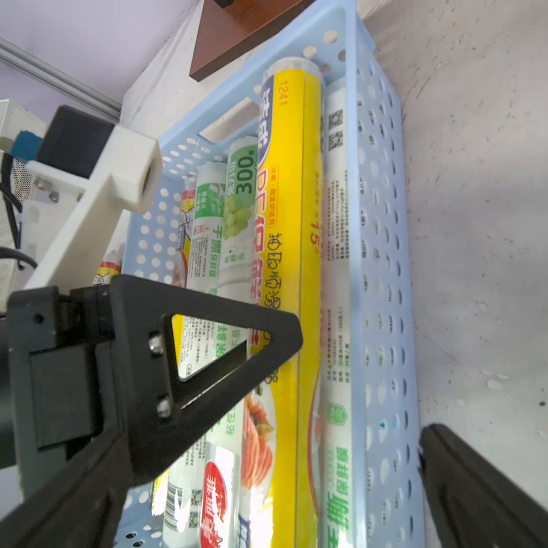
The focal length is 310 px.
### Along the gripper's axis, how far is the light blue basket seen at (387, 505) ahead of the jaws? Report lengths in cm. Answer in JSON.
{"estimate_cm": 1.3}

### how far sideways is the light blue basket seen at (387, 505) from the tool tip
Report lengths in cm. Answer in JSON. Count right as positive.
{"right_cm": 4.9}

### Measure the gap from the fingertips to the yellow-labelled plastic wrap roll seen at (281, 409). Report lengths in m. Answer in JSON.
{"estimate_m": 0.050}

